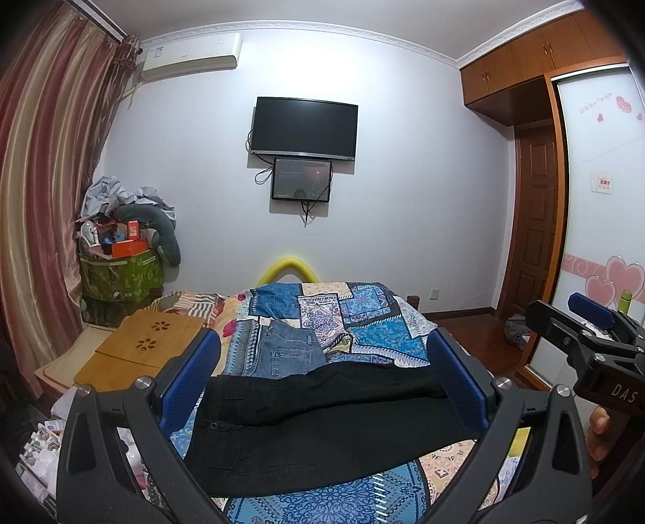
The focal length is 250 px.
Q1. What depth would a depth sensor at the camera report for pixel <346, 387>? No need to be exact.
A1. 0.47 meters from the camera.

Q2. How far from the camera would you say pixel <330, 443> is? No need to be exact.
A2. It's roughly 0.31 meters from the lens.

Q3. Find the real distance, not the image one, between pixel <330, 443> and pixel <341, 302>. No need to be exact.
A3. It comes to 0.71 meters.

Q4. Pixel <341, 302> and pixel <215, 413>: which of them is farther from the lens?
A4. Pixel <341, 302> lies farther out.

